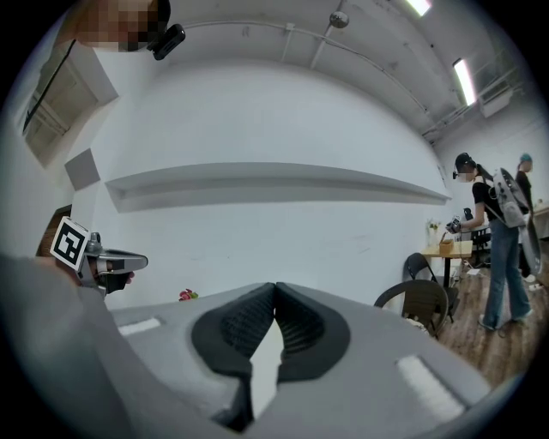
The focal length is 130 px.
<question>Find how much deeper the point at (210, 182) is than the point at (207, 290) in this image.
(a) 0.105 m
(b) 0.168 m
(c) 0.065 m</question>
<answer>(a)</answer>
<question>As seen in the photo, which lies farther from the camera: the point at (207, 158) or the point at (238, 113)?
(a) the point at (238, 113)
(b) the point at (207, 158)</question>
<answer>(a)</answer>
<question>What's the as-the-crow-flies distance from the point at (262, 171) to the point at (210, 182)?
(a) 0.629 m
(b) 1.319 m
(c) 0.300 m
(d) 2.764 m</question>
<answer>(c)</answer>
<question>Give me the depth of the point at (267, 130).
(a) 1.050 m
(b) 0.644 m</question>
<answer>(b)</answer>
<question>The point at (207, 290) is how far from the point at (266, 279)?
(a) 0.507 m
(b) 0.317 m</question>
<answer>(b)</answer>
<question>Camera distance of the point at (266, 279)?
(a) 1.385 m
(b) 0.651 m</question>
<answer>(b)</answer>
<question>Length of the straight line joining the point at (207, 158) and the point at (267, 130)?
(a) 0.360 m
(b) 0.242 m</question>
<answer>(a)</answer>
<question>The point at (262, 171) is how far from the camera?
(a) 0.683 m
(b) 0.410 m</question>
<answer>(a)</answer>
